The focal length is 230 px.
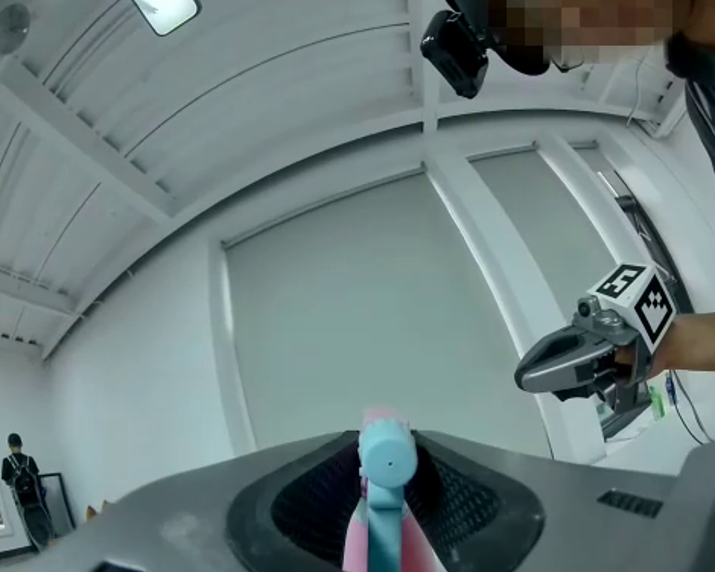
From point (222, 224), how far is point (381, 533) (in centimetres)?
182.4

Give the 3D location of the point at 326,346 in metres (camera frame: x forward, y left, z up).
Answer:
(1.208, 0.172, -0.323)

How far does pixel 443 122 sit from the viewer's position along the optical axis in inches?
55.91

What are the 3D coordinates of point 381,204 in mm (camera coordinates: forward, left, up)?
(1479, -149, 534)

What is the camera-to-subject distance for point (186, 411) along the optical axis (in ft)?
3.44

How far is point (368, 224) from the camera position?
56.63 inches

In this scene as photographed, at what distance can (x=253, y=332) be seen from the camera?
1333 mm

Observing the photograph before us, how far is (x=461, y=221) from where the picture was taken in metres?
1.28

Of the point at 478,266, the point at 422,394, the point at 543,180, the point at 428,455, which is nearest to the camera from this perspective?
the point at 428,455

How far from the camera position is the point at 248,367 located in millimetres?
1256

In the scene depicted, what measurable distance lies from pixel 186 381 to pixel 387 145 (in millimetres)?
1918

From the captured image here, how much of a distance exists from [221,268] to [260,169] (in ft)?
2.33

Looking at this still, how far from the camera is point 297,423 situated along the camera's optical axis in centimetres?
108.2

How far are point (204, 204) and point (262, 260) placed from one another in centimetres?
57.1

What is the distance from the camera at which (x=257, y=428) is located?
43.73 inches

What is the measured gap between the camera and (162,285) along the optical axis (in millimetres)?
1448

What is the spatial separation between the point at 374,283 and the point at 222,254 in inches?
45.14

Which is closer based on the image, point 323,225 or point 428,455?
point 428,455

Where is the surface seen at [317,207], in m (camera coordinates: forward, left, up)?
(1.576, 0.279, 0.545)

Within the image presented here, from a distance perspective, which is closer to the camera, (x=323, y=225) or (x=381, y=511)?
(x=381, y=511)

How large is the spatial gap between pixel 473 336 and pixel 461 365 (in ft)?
0.54

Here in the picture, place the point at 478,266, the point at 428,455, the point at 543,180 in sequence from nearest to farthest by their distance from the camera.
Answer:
the point at 428,455 < the point at 478,266 < the point at 543,180

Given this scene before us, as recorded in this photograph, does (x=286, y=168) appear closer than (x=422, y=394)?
No
